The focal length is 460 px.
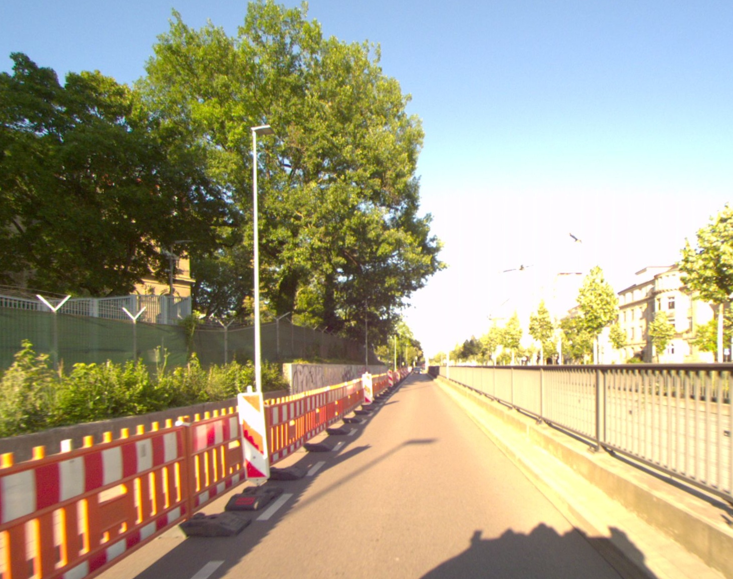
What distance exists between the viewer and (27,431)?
668 cm

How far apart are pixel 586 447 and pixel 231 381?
37.3ft

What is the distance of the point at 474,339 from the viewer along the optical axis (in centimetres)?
7080

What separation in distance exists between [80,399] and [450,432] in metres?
7.31

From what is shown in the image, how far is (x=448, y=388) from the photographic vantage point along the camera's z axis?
26.0 meters

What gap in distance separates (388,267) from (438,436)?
21361 mm

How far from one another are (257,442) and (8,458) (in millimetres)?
3140

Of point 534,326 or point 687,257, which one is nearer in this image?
point 687,257

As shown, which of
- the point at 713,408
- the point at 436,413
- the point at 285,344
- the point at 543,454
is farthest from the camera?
the point at 285,344

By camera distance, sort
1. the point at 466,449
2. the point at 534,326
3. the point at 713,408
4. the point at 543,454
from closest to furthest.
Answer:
the point at 713,408 < the point at 543,454 < the point at 466,449 < the point at 534,326

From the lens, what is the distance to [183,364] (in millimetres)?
14696

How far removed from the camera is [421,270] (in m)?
31.4

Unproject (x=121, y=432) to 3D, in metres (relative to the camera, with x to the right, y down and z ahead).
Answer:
(-4.11, 2.45, 7.95)

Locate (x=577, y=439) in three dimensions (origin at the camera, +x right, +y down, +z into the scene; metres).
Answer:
(2.71, 1.89, 5.36)

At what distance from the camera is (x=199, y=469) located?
476 cm

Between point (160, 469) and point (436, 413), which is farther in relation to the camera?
point (436, 413)

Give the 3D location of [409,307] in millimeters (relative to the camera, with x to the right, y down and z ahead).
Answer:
(4368, 1776, 44500)

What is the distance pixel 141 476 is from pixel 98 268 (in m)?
22.8

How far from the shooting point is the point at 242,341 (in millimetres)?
18537

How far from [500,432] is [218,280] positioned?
2489 inches

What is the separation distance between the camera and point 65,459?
671 centimetres

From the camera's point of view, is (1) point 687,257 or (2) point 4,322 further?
(1) point 687,257

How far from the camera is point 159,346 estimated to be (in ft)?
44.9
